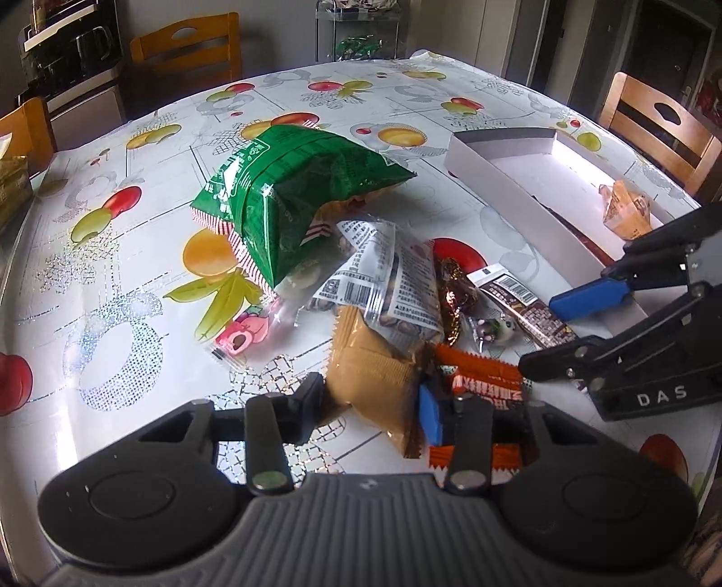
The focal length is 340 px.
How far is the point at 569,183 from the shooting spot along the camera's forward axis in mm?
319

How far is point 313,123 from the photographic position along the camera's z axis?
0.37 meters

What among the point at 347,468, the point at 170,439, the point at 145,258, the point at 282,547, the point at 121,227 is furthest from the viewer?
the point at 121,227

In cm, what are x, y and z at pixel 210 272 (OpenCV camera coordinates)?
(-10.9, -2.0, 21.7)

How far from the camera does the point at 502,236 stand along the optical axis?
253mm

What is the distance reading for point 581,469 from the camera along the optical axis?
5.4 cm

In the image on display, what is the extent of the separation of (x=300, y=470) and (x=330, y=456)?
0.02m

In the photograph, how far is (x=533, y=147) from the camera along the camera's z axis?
344 mm

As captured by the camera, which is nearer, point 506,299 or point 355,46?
point 506,299

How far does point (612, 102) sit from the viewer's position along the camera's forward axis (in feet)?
2.36

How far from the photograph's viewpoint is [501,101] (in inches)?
19.00

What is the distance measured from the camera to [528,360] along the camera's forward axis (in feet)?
0.53

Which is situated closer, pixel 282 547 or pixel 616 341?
pixel 282 547

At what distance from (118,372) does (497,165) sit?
384 millimetres

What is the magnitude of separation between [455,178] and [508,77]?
8.089ft

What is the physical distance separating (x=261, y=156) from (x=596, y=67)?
395.4 centimetres

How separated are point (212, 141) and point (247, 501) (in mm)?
406

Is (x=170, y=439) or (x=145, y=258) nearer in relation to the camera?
(x=170, y=439)

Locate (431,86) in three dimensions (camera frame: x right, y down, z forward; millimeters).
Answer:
(117, -384, 501)

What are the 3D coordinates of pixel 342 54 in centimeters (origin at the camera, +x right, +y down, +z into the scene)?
(-10.3, -108.3, 117.7)

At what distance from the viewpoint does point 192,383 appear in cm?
16.7

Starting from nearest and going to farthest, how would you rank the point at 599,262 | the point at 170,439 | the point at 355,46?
1. the point at 170,439
2. the point at 599,262
3. the point at 355,46

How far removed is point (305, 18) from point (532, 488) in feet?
5.38
